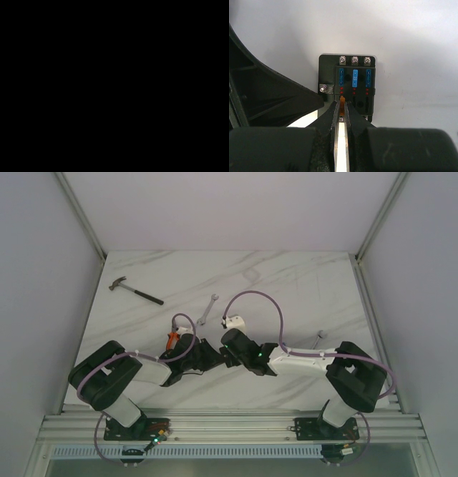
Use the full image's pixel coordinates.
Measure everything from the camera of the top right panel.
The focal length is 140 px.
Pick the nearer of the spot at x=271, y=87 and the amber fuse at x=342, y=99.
The spot at x=271, y=87
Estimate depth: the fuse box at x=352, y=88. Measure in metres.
0.165 m
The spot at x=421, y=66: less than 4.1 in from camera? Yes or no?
No
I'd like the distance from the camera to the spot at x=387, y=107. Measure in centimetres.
18.2 cm
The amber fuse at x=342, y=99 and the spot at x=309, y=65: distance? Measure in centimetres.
7.0 cm
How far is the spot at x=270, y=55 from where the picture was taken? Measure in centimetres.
18.7 cm
